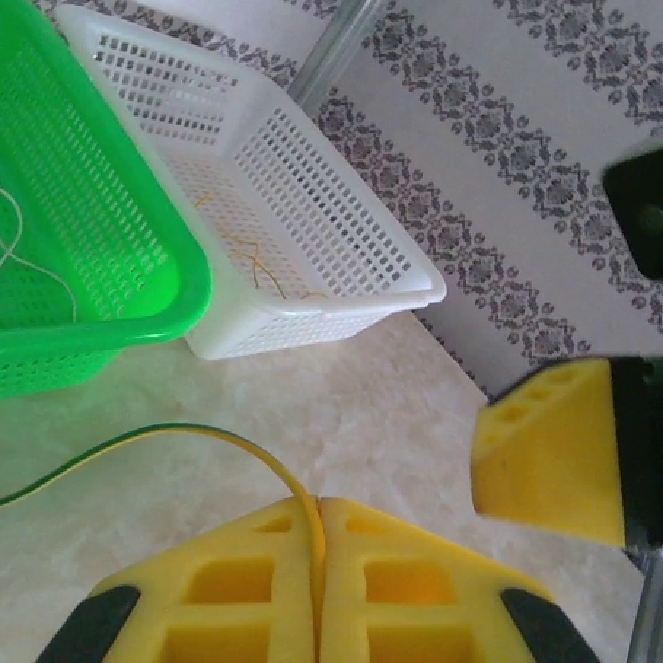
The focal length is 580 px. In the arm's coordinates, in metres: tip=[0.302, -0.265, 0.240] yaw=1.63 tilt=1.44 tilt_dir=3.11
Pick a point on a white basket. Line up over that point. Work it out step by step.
White basket: pixel (296, 330)
Going straight down, the gripper lands: below the picture
Offset right in the picture ≈ 0.086 m
Offset up in the picture ≈ 0.293 m
Picture right, in the arm's axes = (cos(yaw), sin(yaw)) = (cos(1.63), sin(1.63)) = (-0.059, 0.998)
Picture up, in the arm's axes = (-sin(yaw), cos(yaw)) = (-0.998, -0.059)
Move = offset right × picture right + offset up × picture up = 0.086 × (-0.059, 0.998) + 0.293 × (-0.998, -0.059) = (-0.297, 0.069) m
Goal = tip + move = (0.302, -0.265) + (-0.297, 0.069) = (0.005, -0.196) m
Distance to move = √((-0.297)² + 0.069²) = 0.305 m
Lined up already (within 0.02 m)? 0.305 ≥ 0.02, so no
